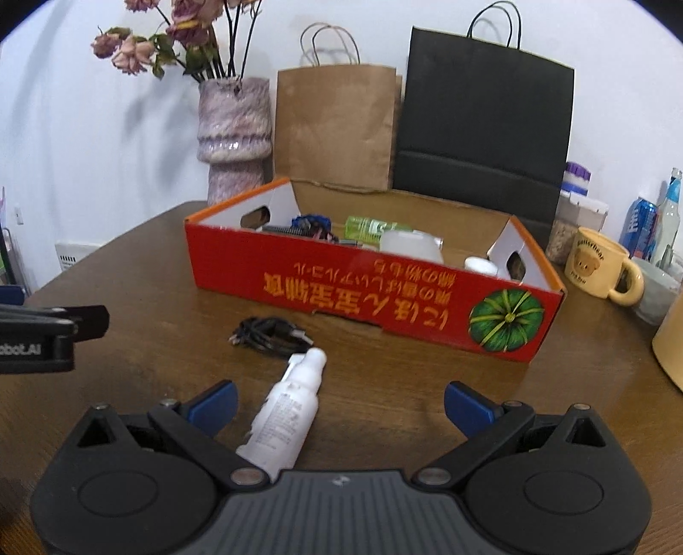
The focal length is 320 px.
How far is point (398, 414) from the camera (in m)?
0.19
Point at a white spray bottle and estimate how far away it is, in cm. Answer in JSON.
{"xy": [287, 413], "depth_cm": 15.4}
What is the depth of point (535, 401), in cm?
19.8
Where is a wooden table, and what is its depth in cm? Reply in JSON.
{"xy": [409, 366], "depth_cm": 22.6}
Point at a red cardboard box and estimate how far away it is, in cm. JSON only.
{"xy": [371, 294], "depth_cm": 24.1}
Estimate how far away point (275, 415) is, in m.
0.15
